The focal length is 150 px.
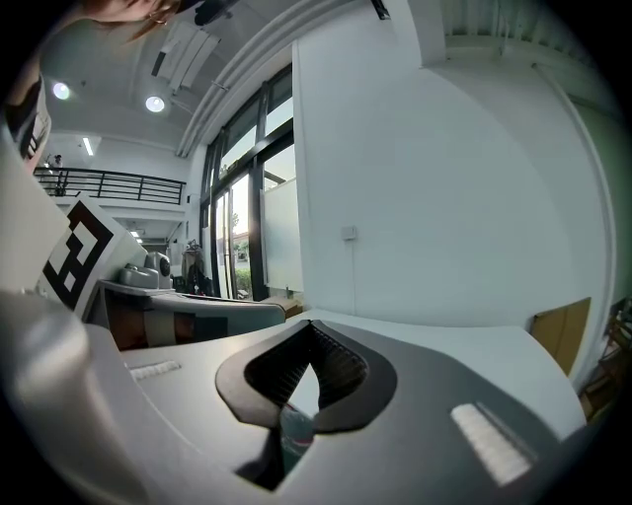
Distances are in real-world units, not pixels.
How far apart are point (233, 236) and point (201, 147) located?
3.54m

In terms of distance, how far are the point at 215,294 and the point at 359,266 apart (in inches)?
124.31

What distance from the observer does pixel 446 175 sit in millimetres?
566

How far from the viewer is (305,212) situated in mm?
1048

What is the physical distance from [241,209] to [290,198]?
1098 mm

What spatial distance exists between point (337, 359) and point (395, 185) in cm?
87.7

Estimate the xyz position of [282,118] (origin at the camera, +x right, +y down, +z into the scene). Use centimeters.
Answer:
(-46.1, -188.9, 172.0)

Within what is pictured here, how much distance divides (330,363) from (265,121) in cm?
298.8

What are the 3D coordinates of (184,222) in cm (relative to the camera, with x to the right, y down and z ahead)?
(-375.3, -78.7, 345.1)

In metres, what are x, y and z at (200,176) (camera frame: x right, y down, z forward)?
(-3.206, -2.079, 3.352)

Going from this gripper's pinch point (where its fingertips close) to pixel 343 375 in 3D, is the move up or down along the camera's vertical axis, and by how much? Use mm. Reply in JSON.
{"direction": "down", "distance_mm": 20}

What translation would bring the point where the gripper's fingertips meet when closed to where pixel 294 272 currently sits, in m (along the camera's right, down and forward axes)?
(-0.208, 0.192, 1.464)

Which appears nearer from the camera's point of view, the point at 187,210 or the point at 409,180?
the point at 409,180

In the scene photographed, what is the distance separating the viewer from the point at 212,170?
2926mm

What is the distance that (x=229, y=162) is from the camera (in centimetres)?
251.1

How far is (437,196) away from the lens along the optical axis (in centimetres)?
60.5

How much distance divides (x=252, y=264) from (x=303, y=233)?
1122 mm

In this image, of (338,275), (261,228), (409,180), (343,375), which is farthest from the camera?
(261,228)

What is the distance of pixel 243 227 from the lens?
2.16m

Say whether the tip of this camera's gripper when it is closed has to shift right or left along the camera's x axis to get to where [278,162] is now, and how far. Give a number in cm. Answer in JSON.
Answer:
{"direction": "left", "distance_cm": 47.6}

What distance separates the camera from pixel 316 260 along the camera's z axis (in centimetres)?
102.0

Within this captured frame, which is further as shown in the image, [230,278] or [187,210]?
[187,210]

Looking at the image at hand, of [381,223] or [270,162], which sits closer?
[381,223]

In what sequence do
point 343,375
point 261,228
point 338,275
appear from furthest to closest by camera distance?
1. point 261,228
2. point 338,275
3. point 343,375

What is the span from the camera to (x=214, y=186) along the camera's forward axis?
2.70 metres

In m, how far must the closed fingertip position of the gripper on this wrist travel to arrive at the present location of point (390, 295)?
0.80

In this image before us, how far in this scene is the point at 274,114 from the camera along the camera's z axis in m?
1.85
